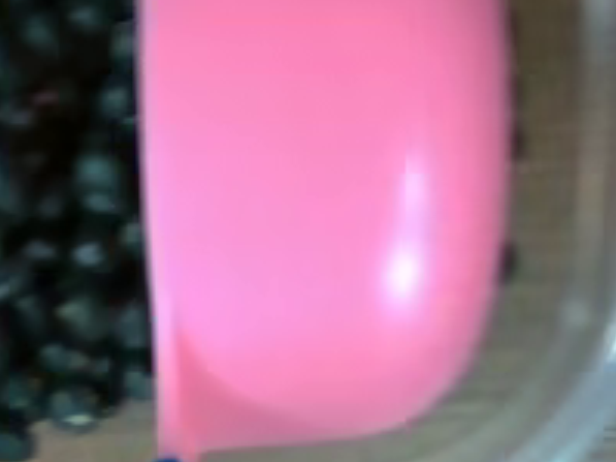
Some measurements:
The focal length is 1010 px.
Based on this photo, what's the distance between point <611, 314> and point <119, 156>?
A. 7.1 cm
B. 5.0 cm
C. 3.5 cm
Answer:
A.
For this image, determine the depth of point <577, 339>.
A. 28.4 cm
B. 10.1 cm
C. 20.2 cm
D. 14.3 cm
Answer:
D.
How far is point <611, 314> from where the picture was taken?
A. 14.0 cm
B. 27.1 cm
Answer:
A.
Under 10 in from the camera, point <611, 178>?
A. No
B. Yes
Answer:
B.
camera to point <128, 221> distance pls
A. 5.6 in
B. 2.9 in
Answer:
A.
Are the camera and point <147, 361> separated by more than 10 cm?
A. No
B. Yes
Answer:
B.
